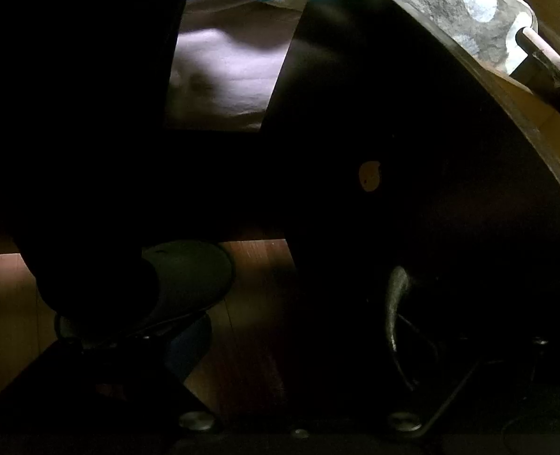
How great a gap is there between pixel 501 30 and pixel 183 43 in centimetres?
39.8

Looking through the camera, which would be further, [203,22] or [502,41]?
[502,41]

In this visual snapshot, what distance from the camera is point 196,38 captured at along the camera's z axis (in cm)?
24.6

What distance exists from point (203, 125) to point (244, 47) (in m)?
0.081

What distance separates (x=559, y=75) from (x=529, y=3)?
31.1 centimetres

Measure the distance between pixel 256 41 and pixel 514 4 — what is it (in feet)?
1.259

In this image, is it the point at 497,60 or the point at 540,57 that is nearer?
the point at 540,57

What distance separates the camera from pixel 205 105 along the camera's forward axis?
11.32 inches

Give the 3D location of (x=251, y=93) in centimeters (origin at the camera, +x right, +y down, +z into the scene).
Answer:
(-2.6, -11.7, 29.2)

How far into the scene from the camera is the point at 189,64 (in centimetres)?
25.6

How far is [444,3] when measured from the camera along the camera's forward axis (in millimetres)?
295

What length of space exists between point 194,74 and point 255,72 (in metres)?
0.052

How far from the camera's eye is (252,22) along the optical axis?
25.3 centimetres

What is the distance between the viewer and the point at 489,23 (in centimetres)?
32.8

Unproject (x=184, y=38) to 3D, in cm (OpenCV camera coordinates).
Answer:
(-7.8, -15.0, 24.3)

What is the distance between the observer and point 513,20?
1.106 ft

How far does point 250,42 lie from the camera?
263mm

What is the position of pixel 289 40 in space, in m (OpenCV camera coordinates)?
(0.006, -0.161, 0.271)

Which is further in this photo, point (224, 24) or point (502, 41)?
point (502, 41)

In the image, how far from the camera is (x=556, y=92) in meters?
0.254

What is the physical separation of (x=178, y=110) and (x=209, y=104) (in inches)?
1.10
